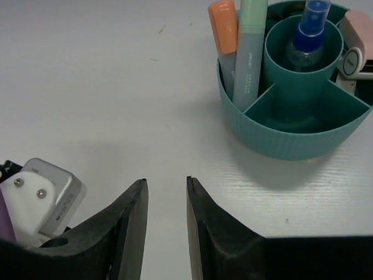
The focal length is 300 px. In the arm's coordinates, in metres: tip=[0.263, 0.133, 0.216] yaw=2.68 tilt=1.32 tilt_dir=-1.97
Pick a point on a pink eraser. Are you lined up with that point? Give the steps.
Pink eraser: at (366, 41)
Spot straight below the gripper: (212, 239)
Gap right in the picture ~ 0.145 m
Gap up in the picture ~ 0.130 m
Picture right, in the arm's axes = (cos(yaw), sin(yaw)) = (cos(2.68), sin(2.68)) = (-0.895, 0.445)
Picture up, in the arm's axes = (-sin(yaw), cos(yaw)) = (-0.445, -0.895)
Move = gap right * picture right + gap up * picture up = 0.145 * (-0.895, 0.445) + 0.130 * (-0.445, -0.895) = (-0.188, -0.052) m
New position = tip + move = (0.263, 0.133) + (-0.188, -0.052) = (0.075, 0.081) m
Length of the move = sqrt((-0.188)**2 + (-0.052)**2) = 0.195 m
Lined up (within 0.02 m)? 0.195 >= 0.02, so no
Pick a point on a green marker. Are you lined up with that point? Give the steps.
Green marker: at (252, 29)
Spot straight below the gripper: (212, 239)
Gap right in the picture ~ 0.058 m
Gap up in the picture ~ 0.154 m
Picture right, in the arm's axes = (cos(yaw), sin(yaw)) = (cos(2.68), sin(2.68)) = (-0.895, 0.445)
Picture up, in the arm's axes = (-sin(yaw), cos(yaw)) = (-0.445, -0.895)
Move = gap right * picture right + gap up * picture up = 0.058 * (-0.895, 0.445) + 0.154 * (-0.445, -0.895) = (-0.120, -0.112) m
New position = tip + move = (0.263, 0.133) + (-0.120, -0.112) = (0.143, 0.021) m
Length of the move = sqrt((-0.120)**2 + (-0.112)**2) = 0.164 m
Lined up (within 0.02 m)? 0.164 >= 0.02, so no
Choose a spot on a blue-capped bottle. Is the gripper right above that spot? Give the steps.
Blue-capped bottle: at (309, 37)
Spot straight below the gripper: (212, 239)
Gap right in the picture ~ 0.100 m
Gap up in the picture ~ 0.130 m
Picture right, in the arm's axes = (cos(yaw), sin(yaw)) = (cos(2.68), sin(2.68)) = (-0.895, 0.445)
Picture up, in the arm's axes = (-sin(yaw), cos(yaw)) = (-0.445, -0.895)
Move = gap right * picture right + gap up * picture up = 0.100 * (-0.895, 0.445) + 0.130 * (-0.445, -0.895) = (-0.147, -0.072) m
New position = tip + move = (0.263, 0.133) + (-0.147, -0.072) = (0.116, 0.061) m
Length of the move = sqrt((-0.147)**2 + (-0.072)**2) = 0.164 m
Lined up (within 0.02 m)? 0.164 >= 0.02, so no
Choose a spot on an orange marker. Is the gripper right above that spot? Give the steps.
Orange marker: at (223, 25)
Spot straight below the gripper: (212, 239)
Gap right in the picture ~ 0.034 m
Gap up in the picture ~ 0.163 m
Picture right, in the arm's axes = (cos(yaw), sin(yaw)) = (cos(2.68), sin(2.68)) = (-0.895, 0.445)
Picture up, in the arm's axes = (-sin(yaw), cos(yaw)) = (-0.445, -0.895)
Move = gap right * picture right + gap up * picture up = 0.034 * (-0.895, 0.445) + 0.163 * (-0.445, -0.895) = (-0.103, -0.131) m
New position = tip + move = (0.263, 0.133) + (-0.103, -0.131) = (0.160, 0.002) m
Length of the move = sqrt((-0.103)**2 + (-0.131)**2) = 0.167 m
Lined up (within 0.02 m)? 0.167 >= 0.02, so no
